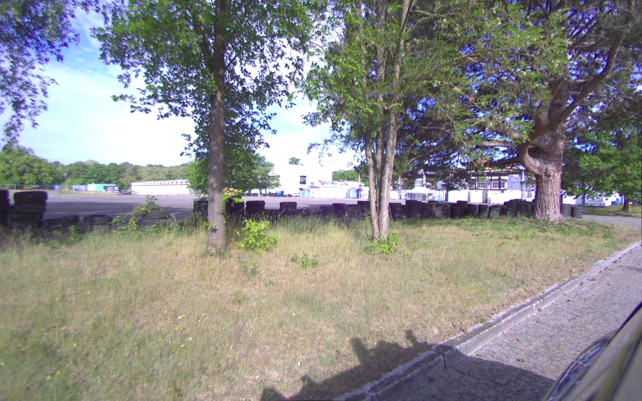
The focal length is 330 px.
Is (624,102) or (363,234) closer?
(363,234)

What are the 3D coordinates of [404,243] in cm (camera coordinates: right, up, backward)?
(209, -106, -789)

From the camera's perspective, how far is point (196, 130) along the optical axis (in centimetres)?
586

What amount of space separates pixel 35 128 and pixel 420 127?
10.7m

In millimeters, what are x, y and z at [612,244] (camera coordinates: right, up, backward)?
(8736, -1346, -9794)

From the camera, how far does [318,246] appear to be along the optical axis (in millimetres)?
7407

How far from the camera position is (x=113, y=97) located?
500 centimetres

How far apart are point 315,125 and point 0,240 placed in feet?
21.8

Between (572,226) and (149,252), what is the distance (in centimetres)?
1460

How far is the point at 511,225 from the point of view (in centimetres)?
1255

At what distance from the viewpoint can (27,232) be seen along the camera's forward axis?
6.56m

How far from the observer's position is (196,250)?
5.95 meters

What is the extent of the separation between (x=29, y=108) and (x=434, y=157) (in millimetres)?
17404

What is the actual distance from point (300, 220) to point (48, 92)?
23.0 feet

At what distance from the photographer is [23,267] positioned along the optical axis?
463 cm

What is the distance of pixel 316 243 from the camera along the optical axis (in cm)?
775

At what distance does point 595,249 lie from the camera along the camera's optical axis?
335 inches

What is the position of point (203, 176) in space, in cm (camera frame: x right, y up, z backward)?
(-331, 57, -967)

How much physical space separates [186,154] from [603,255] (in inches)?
434

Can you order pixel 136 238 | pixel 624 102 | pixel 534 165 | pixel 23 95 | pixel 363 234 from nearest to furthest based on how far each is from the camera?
pixel 23 95 → pixel 136 238 → pixel 363 234 → pixel 534 165 → pixel 624 102

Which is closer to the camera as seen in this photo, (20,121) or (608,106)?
(20,121)

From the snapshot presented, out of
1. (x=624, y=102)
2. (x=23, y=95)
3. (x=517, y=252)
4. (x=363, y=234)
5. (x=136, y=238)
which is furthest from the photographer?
(x=624, y=102)

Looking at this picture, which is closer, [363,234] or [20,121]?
[20,121]
